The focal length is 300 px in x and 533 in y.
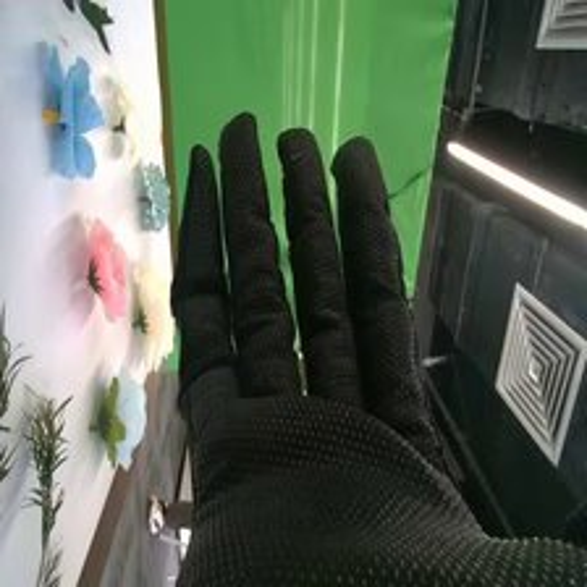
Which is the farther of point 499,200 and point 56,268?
point 499,200

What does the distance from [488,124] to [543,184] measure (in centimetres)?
18.4

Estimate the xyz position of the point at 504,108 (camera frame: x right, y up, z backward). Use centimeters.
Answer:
(59.0, 29.2, -83.2)

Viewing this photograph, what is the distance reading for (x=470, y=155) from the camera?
3.029ft

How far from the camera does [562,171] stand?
2.384ft

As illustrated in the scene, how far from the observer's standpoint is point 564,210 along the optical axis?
72.0cm

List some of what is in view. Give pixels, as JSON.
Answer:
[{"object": "blue flower", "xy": [82, 121]}]

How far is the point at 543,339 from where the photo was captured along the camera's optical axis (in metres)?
0.785

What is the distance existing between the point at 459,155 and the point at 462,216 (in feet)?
0.362

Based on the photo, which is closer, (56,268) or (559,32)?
(56,268)

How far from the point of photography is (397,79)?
2.203ft

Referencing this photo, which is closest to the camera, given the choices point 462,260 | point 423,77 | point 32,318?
point 32,318

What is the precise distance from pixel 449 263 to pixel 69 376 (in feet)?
3.512

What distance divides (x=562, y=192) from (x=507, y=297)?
203 millimetres

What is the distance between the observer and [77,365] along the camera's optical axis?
23.1cm

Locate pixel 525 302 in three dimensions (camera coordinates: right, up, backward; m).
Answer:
(0.640, -0.018, -0.819)

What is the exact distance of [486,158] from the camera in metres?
0.882

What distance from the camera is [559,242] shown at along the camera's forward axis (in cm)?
73.8
